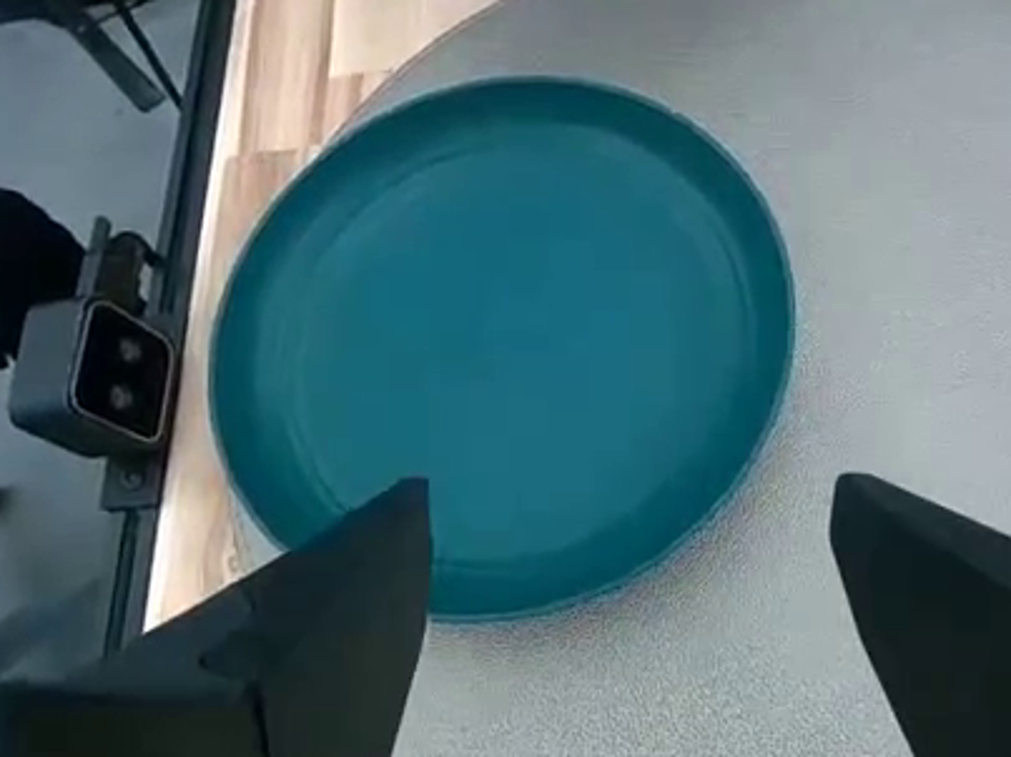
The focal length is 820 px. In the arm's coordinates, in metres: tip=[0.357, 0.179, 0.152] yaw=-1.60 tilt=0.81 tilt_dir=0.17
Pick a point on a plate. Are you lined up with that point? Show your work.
Plate: pixel (497, 339)
Where the gripper would land if lowered vertically: (698, 639)
Gap right in the image ≈ -0.062 m
Gap up in the image ≈ 0.102 m
Image right, in the arm's axes = (cos(yaw), sin(yaw)) = (cos(-1.60), sin(-1.60)) = (-0.029, -1.000)
Image up, in the arm's axes = (-sin(yaw), cos(yaw)) = (1.000, -0.029)
Move = gap right · image right + gap up · image up = -0.062 · (-0.029, -1.000) + 0.102 · (1.000, -0.029) = (0.104, 0.059) m
Target = tip + move = (0.357, 0.179) + (0.104, 0.059) = (0.461, 0.238) m
Distance to move = √(0.104² + 0.059²) = 0.120 m
Lined up (within 0.02 m)? 0.120 ≥ 0.02, so no
